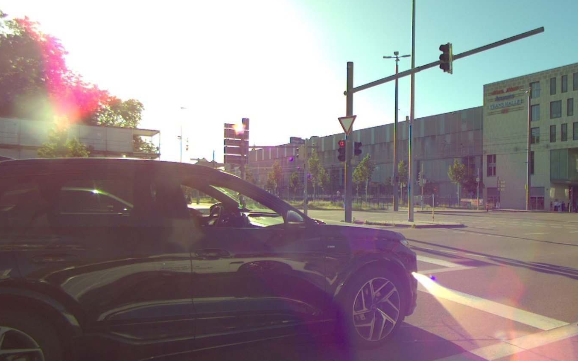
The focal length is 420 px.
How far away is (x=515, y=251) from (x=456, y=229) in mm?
5157

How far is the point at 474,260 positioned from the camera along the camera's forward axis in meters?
8.25

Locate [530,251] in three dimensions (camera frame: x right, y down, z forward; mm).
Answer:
(5804, 1633, 9560)

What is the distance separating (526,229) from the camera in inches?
608

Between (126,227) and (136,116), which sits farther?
(136,116)

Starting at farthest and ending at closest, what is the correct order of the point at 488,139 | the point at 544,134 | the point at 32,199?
the point at 488,139, the point at 544,134, the point at 32,199

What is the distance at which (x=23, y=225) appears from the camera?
2790mm

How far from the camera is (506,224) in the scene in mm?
17927

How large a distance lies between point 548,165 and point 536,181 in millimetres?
3057

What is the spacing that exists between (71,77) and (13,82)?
227 inches

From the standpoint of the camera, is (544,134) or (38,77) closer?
(38,77)

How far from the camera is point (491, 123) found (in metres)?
69.6

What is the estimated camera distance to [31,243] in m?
2.78

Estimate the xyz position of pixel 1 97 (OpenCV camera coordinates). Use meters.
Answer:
(-30.65, -8.52, 48.53)

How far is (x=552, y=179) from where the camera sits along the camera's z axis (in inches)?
2439

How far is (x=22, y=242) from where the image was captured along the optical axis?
2607mm

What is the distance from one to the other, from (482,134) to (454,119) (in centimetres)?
698

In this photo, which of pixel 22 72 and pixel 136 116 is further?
pixel 136 116

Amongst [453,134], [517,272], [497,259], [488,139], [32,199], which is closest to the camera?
[32,199]

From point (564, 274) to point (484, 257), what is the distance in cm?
184

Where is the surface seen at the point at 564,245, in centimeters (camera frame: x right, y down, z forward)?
(743, 169, 1066)

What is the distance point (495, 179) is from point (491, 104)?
13.5 m

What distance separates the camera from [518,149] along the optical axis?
65355mm
